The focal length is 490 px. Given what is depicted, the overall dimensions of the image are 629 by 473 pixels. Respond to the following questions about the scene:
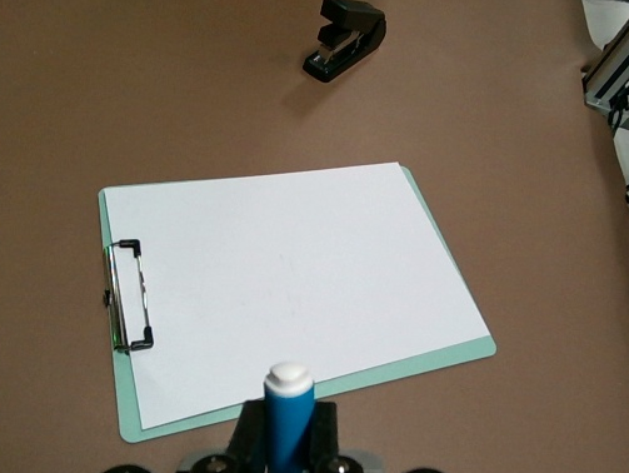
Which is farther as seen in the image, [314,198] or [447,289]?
[314,198]

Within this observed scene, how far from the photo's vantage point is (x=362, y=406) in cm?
36.2

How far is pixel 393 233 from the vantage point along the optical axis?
46.8 centimetres

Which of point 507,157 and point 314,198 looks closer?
point 314,198

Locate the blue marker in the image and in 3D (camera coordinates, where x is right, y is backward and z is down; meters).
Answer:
(286, 457), at (-0.009, -0.146, 0.068)

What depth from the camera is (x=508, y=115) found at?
62.8 cm

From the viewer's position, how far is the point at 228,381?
34.9 centimetres

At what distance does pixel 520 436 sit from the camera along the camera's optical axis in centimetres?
37.6

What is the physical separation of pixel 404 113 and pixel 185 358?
388 mm

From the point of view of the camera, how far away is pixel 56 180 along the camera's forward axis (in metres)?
0.42

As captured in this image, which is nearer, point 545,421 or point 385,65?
point 545,421

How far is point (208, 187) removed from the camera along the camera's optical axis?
452 mm

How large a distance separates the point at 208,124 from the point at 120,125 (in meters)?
0.08

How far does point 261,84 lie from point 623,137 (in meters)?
0.51

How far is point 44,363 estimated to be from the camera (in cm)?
33.3

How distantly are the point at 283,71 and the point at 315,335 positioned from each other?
1.103 feet

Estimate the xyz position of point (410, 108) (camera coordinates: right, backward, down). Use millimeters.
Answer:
(117, -592, -155)

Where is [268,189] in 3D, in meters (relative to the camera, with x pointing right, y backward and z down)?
(-0.044, -0.466, -0.044)
